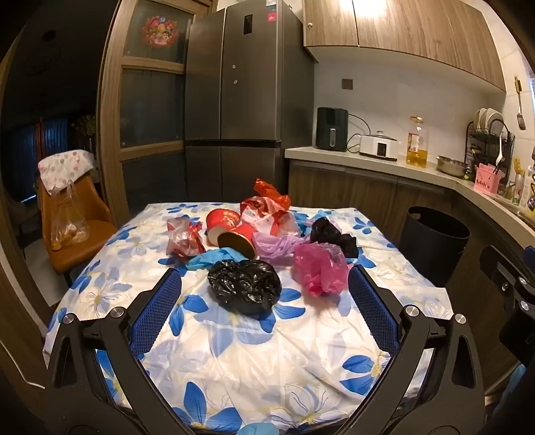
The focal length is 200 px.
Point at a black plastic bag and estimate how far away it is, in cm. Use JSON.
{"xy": [244, 286], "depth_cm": 26.4}
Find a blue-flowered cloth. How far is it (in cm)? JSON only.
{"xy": [234, 351], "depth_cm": 20.6}
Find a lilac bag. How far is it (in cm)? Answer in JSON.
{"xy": [276, 246], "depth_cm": 36.0}
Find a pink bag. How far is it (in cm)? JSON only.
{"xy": [319, 269], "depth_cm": 28.3}
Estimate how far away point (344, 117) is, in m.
1.21
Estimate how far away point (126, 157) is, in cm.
97.8
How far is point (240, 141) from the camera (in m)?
1.09
